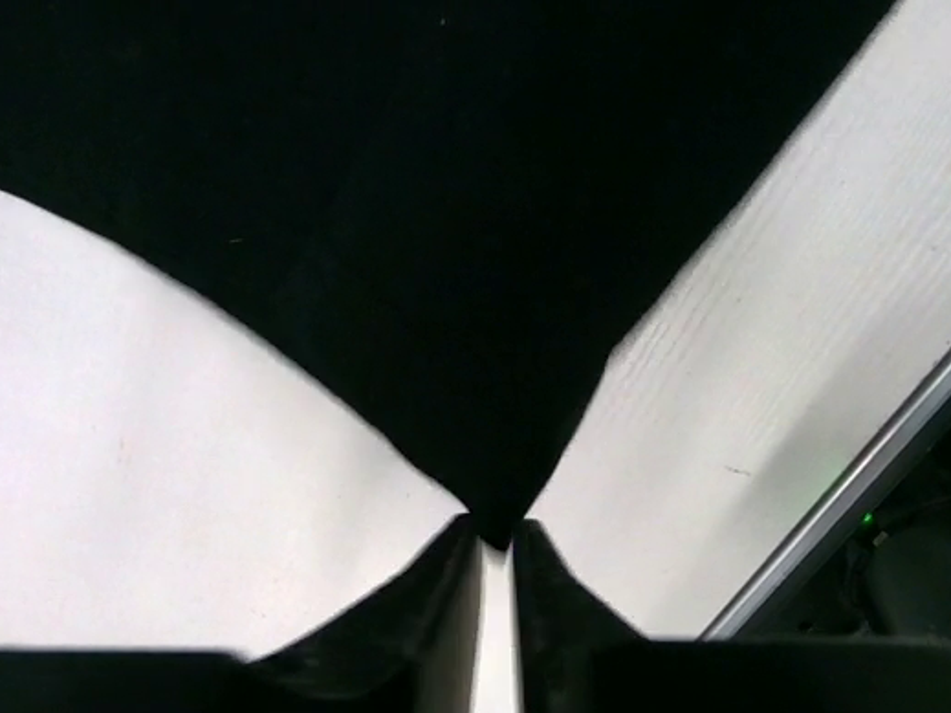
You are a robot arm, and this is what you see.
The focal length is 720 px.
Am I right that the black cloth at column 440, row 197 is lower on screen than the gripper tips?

no

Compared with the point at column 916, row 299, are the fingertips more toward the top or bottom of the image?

bottom

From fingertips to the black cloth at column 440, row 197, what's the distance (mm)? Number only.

106

